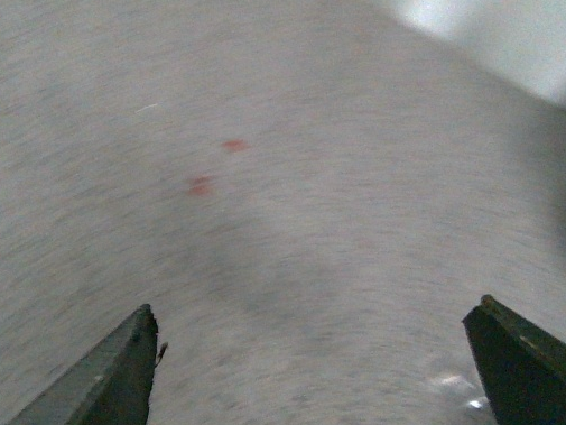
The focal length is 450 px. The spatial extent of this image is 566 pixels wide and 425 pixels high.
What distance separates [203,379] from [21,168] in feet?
0.488

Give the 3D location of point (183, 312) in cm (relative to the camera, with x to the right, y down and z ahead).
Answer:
(-5.1, 5.1, 22.5)

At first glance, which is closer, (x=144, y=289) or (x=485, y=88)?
(x=144, y=289)

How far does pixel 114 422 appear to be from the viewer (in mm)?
74

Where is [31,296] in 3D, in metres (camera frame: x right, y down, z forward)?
(-0.118, 0.040, 0.206)

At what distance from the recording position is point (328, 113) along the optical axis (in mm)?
343

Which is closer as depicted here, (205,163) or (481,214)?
(205,163)

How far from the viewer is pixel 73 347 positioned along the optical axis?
199 mm

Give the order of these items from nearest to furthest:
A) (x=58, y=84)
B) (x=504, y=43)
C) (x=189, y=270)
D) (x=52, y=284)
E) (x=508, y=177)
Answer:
1. (x=52, y=284)
2. (x=189, y=270)
3. (x=58, y=84)
4. (x=508, y=177)
5. (x=504, y=43)

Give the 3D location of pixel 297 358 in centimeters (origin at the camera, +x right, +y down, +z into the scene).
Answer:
(0.8, 7.6, 23.2)

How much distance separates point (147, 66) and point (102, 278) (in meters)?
0.159

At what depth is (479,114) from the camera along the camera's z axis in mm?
411

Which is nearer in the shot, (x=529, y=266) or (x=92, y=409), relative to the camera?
(x=92, y=409)

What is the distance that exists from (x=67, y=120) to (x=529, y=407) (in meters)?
0.267

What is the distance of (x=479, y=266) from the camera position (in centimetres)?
30.9

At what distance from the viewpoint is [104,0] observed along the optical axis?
0.329m

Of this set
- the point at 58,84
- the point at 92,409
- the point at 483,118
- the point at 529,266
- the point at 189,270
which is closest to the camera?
the point at 92,409

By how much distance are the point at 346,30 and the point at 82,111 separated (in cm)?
25.4

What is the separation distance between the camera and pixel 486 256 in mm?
317

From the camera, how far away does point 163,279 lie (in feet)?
0.757

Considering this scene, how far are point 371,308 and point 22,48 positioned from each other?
10.69 inches

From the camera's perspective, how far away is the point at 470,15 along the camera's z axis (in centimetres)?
46.1

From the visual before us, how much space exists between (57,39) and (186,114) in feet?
0.328
